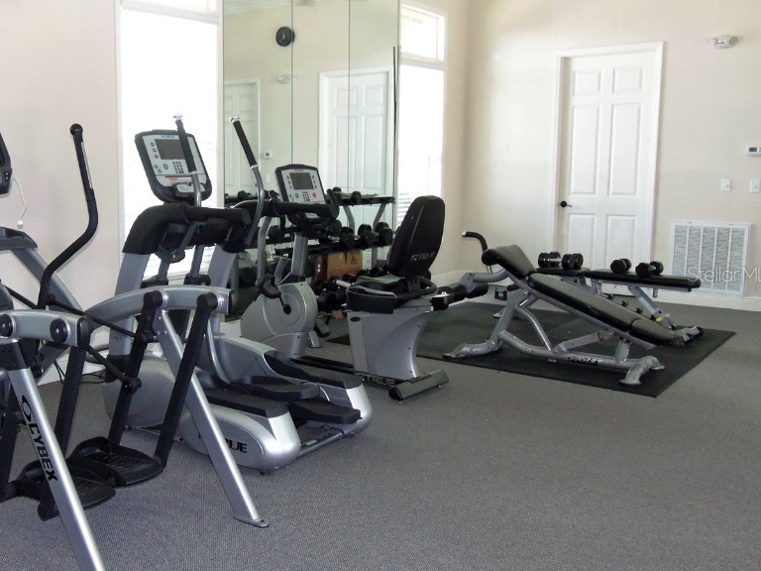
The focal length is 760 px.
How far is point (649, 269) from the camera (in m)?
6.058
